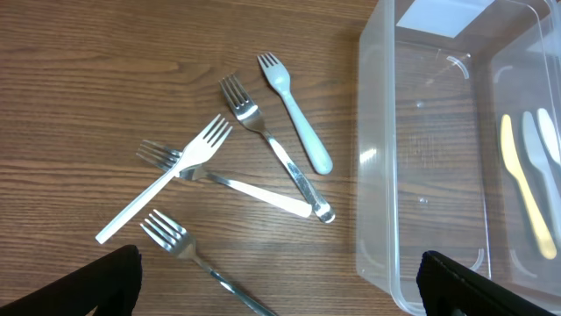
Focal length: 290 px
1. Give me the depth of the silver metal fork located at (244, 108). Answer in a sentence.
It's roughly 31.5 cm from the lens.
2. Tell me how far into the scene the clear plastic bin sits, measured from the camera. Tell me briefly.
Around 37.1 cm.
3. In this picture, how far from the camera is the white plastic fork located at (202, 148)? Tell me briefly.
Maybe 30.3 cm.
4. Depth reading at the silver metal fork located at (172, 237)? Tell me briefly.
27.9 cm or so.
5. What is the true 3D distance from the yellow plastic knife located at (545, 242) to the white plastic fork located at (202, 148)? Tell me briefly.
Roughly 41.1 cm in a straight line.
